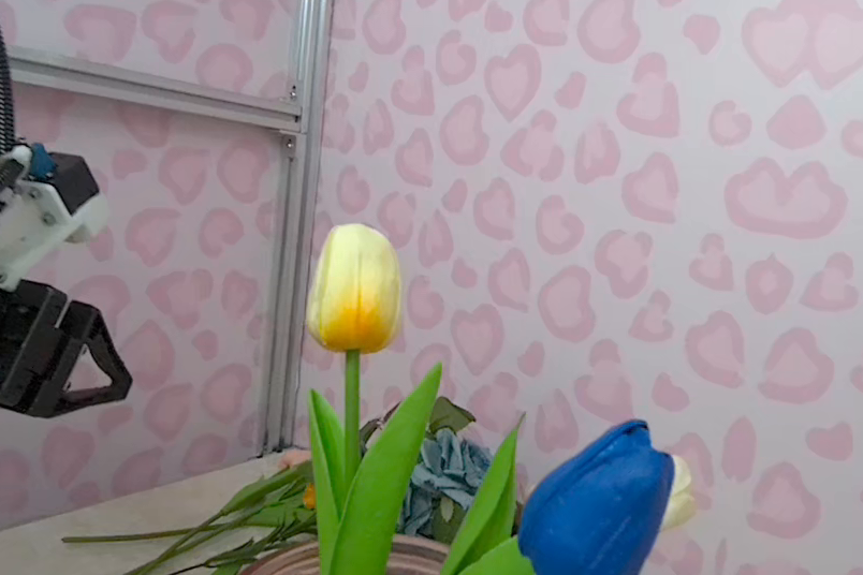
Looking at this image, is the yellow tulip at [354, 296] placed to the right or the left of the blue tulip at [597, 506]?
left
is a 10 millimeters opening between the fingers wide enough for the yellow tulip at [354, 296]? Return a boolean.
false
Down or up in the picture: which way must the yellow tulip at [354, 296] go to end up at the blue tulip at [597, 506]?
down
